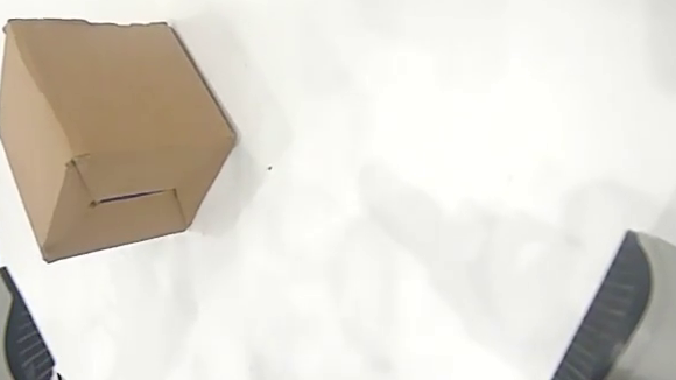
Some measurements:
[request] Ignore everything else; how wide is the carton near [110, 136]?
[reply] 10.6 centimeters
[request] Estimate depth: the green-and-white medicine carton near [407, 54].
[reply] I don't see the green-and-white medicine carton anywhere in the frame.
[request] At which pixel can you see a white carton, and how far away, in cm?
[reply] This photo doesn't show any white carton.
